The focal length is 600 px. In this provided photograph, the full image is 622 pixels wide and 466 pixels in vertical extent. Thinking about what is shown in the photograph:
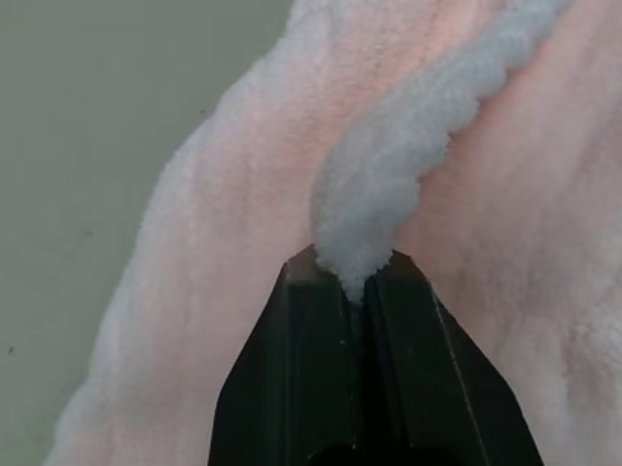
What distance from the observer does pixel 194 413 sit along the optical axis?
0.325 feet

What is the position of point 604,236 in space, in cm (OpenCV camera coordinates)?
(4.6, 0.1, 9.4)

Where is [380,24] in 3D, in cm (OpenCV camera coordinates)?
(1.3, -3.9, 11.1)

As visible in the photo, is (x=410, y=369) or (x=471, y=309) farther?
(x=471, y=309)

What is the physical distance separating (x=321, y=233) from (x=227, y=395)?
1.08 inches

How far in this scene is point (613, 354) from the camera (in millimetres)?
87

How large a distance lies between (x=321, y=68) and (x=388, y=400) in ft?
0.223

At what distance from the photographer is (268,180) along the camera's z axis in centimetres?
10.9

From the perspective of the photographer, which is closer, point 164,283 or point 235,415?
point 235,415

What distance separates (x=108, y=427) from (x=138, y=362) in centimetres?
1.2

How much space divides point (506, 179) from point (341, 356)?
0.051 meters

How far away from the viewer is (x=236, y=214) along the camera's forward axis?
0.110 meters

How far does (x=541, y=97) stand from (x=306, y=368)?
67 millimetres

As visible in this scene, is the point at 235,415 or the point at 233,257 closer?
the point at 235,415

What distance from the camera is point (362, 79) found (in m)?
0.109

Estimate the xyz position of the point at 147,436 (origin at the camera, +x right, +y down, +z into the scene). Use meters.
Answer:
(-0.027, 0.034, 0.099)

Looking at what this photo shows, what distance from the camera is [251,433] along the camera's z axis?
62 mm

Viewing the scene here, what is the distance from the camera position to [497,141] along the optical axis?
103mm

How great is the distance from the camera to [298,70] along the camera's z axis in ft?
0.370

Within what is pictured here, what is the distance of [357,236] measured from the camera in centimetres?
8.1
